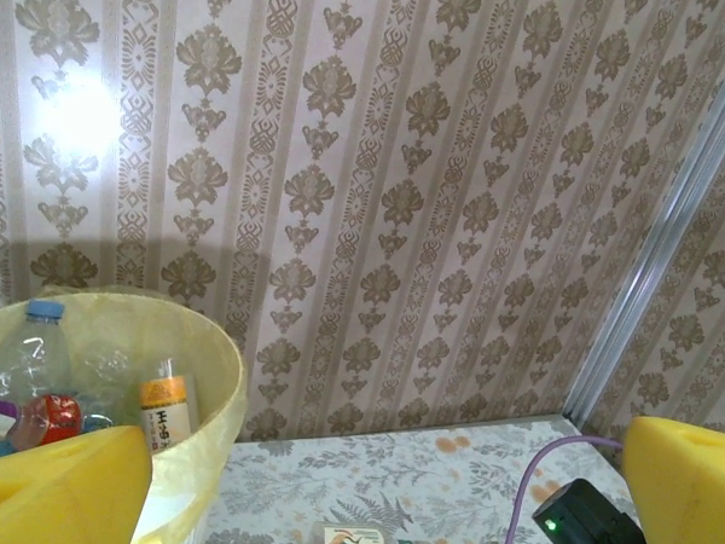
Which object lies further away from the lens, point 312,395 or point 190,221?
Point 312,395.
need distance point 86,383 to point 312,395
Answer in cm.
Approx. 35.1 cm.
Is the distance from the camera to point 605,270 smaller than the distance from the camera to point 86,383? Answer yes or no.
No.
